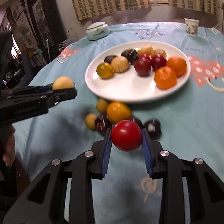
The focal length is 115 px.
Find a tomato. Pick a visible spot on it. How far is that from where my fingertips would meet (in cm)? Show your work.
Where the fingertips would meet: pixel (128, 134), depth: about 12.9 cm
Tomato: pixel (126, 135), depth: about 10.1 cm
Ahead = object depth - fingertip depth = 10.1 - 12.9 = -2.8 cm
Right of the fingertips: about -0.2 cm
Down from the fingertips: about -0.7 cm
Total distance = sqrt(ahead^2 + right^2 + down^2) = sqrt((-2.8)^2 + (-0.2)^2 + (-0.7)^2) = 2.9 cm
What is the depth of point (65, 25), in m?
1.24
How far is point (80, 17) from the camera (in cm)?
102.7
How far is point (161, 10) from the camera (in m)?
0.82
